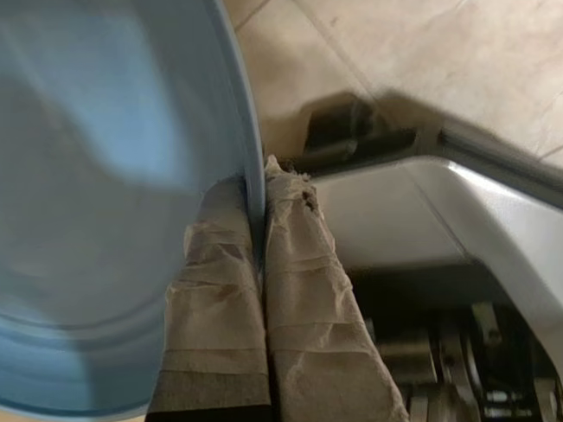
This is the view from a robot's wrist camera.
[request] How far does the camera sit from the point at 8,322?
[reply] 0.176 m
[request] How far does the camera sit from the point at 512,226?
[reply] 0.439 m
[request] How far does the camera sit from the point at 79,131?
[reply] 0.153 m
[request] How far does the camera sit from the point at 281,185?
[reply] 0.120 m
